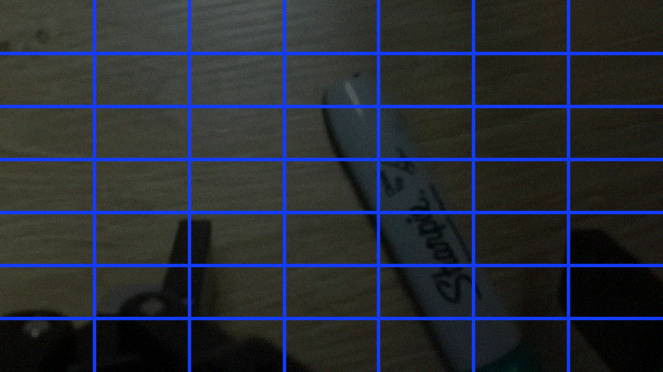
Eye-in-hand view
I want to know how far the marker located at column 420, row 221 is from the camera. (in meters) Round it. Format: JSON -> {"value_m": 0.19}
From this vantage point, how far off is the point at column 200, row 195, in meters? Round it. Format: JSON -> {"value_m": 0.20}
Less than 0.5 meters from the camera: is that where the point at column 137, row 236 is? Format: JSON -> {"value": true}
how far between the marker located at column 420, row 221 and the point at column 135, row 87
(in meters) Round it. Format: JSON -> {"value_m": 0.09}
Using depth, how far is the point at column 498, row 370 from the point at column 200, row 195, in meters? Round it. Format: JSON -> {"value_m": 0.10}
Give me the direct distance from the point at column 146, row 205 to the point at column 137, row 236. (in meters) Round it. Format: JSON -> {"value_m": 0.01}
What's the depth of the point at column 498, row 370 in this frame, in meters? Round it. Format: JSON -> {"value_m": 0.19}
